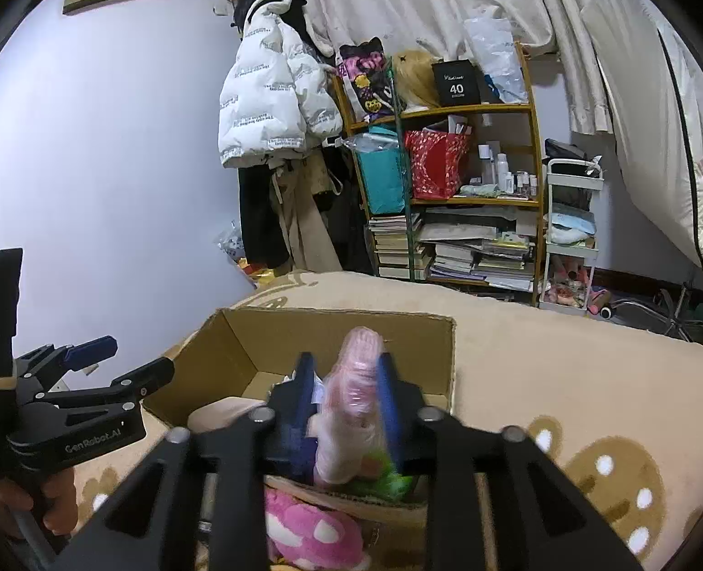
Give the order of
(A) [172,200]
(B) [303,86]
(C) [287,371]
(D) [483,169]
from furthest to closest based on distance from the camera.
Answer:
1. (A) [172,200]
2. (D) [483,169]
3. (B) [303,86]
4. (C) [287,371]

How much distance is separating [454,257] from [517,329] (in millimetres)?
741

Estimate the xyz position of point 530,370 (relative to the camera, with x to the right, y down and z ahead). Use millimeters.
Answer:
(206, 97, 264)

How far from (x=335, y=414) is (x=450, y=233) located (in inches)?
39.32

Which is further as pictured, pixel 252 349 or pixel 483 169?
pixel 483 169

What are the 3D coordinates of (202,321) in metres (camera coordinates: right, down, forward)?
(-0.714, 0.170, 1.206)

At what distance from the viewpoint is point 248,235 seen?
3.614 feet

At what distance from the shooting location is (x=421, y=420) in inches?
2.94

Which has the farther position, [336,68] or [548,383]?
[336,68]

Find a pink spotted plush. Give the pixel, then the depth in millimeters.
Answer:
[310, 529], 132 millimeters

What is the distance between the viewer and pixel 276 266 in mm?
1188

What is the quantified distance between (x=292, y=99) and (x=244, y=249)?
0.67 m

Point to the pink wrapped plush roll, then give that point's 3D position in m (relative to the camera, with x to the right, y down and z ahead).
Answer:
(355, 397), at (0.002, 0.047, 0.113)

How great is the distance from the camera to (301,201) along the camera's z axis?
110.6cm

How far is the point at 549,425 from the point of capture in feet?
0.65

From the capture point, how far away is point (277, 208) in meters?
1.08

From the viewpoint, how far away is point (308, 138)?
0.89 meters

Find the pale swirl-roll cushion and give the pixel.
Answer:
(219,410)

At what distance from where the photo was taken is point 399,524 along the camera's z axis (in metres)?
0.15

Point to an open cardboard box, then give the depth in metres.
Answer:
(337, 316), 0.242 metres

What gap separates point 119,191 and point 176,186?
0.881 feet
